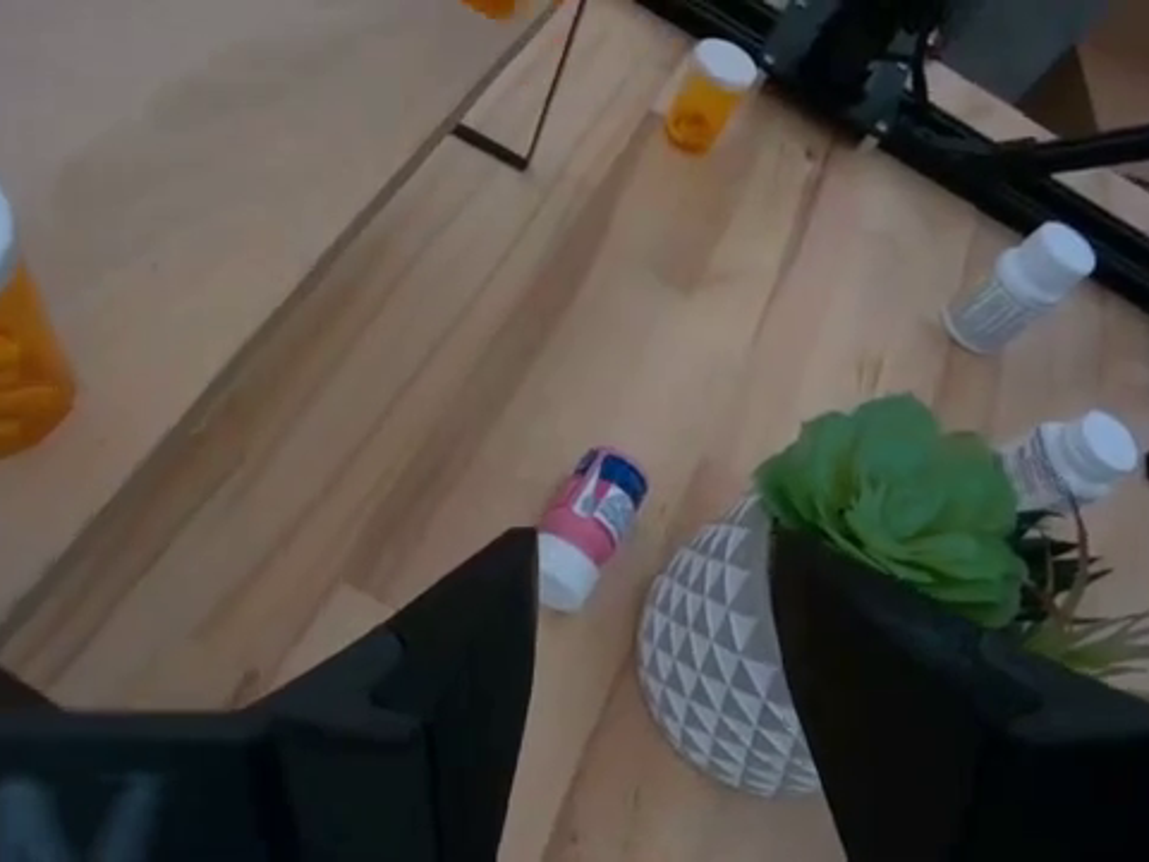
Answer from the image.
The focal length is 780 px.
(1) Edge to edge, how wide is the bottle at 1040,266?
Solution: Around 4.7 cm.
